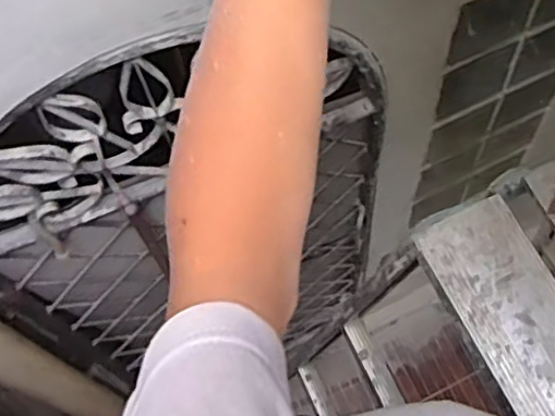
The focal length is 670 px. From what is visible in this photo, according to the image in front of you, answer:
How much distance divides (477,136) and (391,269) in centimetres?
96.7

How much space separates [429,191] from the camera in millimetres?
1798

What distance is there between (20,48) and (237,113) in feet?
1.74

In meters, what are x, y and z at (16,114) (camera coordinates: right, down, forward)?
(-0.314, -0.115, 0.860)

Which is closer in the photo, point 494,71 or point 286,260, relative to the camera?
point 286,260

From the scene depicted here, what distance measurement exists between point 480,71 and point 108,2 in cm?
79.7

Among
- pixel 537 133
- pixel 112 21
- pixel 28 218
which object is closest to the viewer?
pixel 112 21

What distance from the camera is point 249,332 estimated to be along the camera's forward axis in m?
0.29

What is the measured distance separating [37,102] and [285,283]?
63.2cm

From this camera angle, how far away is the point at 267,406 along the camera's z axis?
268 mm

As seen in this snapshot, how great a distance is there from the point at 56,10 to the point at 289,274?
529 millimetres

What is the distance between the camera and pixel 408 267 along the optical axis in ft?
2.35

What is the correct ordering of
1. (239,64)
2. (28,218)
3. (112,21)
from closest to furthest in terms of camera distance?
1. (239,64)
2. (112,21)
3. (28,218)

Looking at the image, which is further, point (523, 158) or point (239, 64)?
point (523, 158)

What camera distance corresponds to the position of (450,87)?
1305mm

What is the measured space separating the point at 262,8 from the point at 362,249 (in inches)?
61.46

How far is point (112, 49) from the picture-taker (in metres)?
0.83

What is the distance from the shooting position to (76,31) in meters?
0.78

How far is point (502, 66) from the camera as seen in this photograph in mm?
1298

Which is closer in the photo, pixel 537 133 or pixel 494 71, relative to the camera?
pixel 494 71

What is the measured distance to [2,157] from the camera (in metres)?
0.94

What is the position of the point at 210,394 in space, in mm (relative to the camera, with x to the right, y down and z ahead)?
(-24, 70, 262)

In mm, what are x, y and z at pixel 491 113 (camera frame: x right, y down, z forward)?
(503, -222, 1525)
